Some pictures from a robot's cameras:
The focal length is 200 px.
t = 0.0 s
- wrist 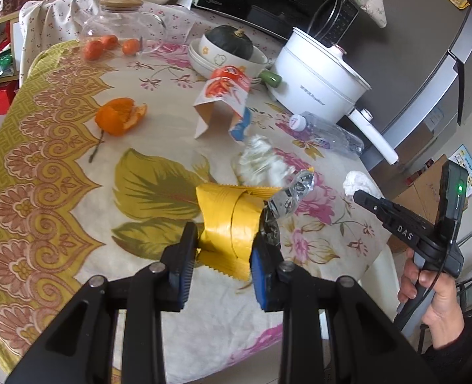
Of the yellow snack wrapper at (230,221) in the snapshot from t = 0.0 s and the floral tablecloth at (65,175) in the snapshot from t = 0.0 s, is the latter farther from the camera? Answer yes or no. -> Yes
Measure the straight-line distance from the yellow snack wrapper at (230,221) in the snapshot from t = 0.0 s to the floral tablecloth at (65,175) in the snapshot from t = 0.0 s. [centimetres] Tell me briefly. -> Estimated: 17.6 cm.
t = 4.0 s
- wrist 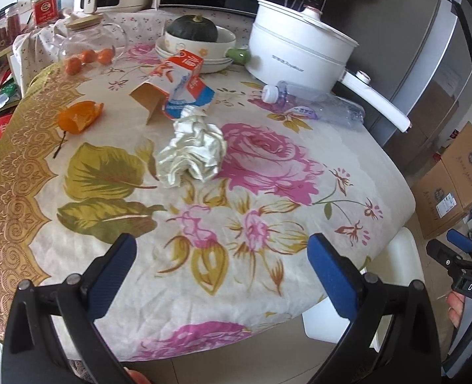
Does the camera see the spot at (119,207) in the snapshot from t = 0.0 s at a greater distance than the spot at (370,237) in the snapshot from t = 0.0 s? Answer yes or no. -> No
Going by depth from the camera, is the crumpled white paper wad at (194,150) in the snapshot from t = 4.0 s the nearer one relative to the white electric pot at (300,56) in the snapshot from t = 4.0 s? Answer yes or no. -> Yes
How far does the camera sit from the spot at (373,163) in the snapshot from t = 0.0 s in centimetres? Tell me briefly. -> 57.3 cm.
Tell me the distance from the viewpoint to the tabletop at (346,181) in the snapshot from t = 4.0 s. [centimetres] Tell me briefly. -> It's roughly 28.2 cm from the lens.
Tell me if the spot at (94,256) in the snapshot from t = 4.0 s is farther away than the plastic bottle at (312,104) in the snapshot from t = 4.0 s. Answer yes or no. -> No
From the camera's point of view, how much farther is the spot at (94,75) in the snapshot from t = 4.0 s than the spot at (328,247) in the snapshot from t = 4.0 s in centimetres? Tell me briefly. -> By about 18.9 cm.
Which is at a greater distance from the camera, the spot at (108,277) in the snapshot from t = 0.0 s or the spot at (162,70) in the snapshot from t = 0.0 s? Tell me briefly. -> The spot at (162,70) in the snapshot from t = 0.0 s is further.
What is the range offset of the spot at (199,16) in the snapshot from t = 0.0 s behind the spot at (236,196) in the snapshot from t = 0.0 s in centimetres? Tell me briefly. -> The gap is 23.7 cm.
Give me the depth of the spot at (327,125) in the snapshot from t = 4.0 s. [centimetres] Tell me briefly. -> About 36.1 cm from the camera.
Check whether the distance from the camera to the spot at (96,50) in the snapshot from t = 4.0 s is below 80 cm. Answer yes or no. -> Yes
